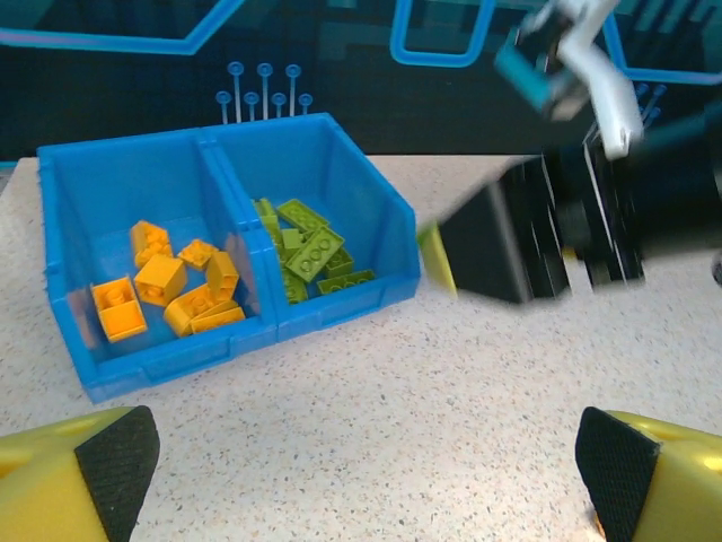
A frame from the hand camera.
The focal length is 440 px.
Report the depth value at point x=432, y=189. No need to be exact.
26 inches.
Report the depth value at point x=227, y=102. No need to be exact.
23 inches.
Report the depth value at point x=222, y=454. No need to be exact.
14 inches.
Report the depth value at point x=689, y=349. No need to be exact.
20 inches.
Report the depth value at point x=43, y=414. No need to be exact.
14 inches.
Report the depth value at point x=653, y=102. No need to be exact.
29 inches.
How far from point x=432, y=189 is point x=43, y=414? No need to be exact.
21 inches.
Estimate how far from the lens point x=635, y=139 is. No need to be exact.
7 inches.
